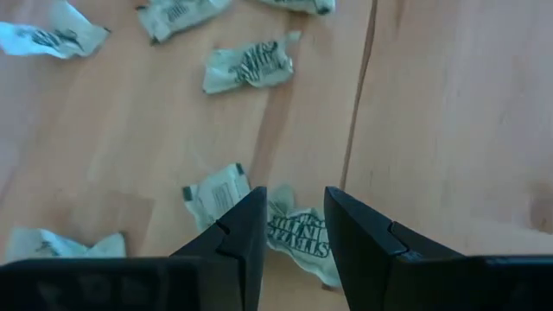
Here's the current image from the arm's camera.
**How far does the camera sit from point [187, 151]? Measure in inches. Just the number.**
5.6

**depth from camera for point [66, 130]
Measure in inches. Just the number.**
6.1

**How far back is point [109, 100] relative to point [442, 122], as seen by the camera? Measure in inches. Just the number.**
1.0

**does point [369, 144] sit further than 10 in away from the lens
Return a boolean.**
false

